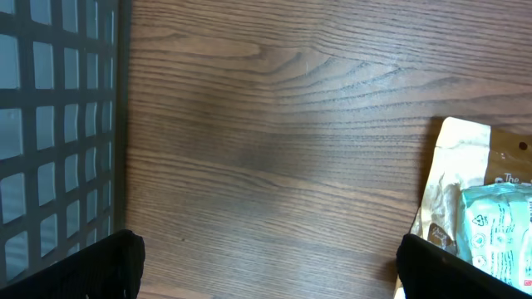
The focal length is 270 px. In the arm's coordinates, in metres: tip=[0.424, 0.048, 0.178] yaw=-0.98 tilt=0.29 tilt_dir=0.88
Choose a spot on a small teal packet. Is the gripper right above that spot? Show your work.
Small teal packet: at (494, 243)
Where the gripper would land: (281, 151)
Error right in the picture ~ 0.177 m
Error up in the picture ~ -0.062 m
Picture right, in the arm's axes = (cos(yaw), sin(yaw)) = (cos(-0.98), sin(-0.98)) = (0.557, -0.830)
Picture up, in the arm's axes = (-sin(yaw), cos(yaw)) = (0.830, 0.557)
Move = error right * picture right + error up * picture up = 0.177 * (0.557, -0.830) + (-0.062) * (0.830, 0.557) = (0.047, -0.181) m
Target = tip + move = (0.424, 0.048) + (0.047, -0.181) = (0.471, -0.133) m
Distance to move = sqrt(0.047**2 + (-0.181)**2) = 0.187 m
Lined up (within 0.02 m)? 0.187 >= 0.02, so no
